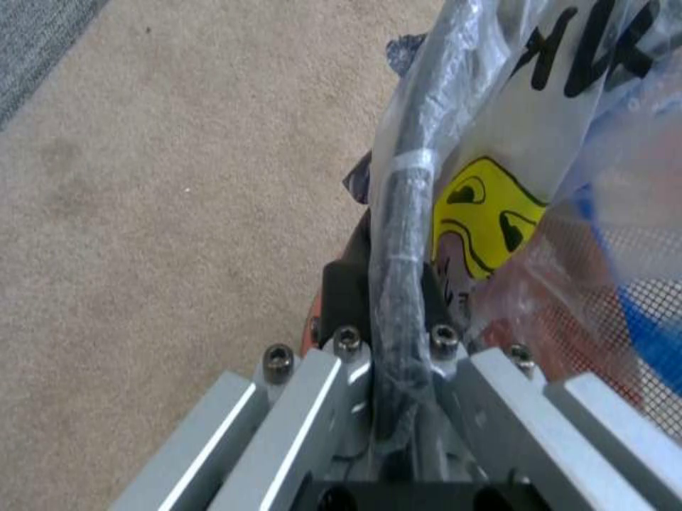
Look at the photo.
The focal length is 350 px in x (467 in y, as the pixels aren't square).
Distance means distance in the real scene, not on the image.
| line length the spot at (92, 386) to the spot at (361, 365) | 36.3 centimetres. |
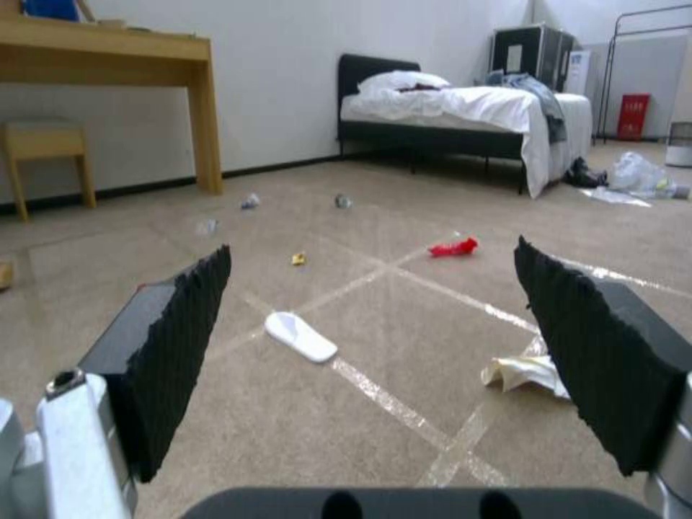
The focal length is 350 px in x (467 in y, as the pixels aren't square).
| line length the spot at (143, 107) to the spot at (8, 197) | 89.2 centimetres. |
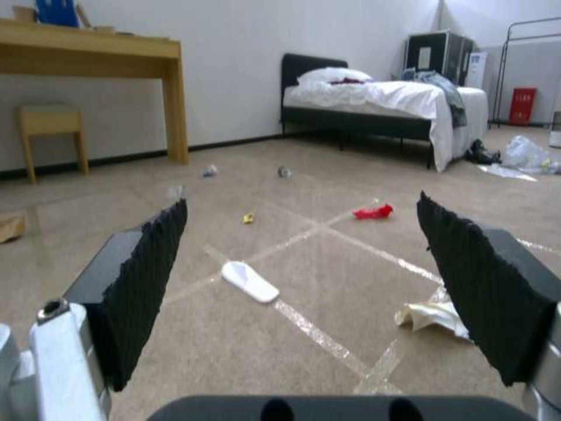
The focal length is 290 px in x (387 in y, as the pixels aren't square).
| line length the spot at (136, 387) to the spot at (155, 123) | 246.6 centimetres. |
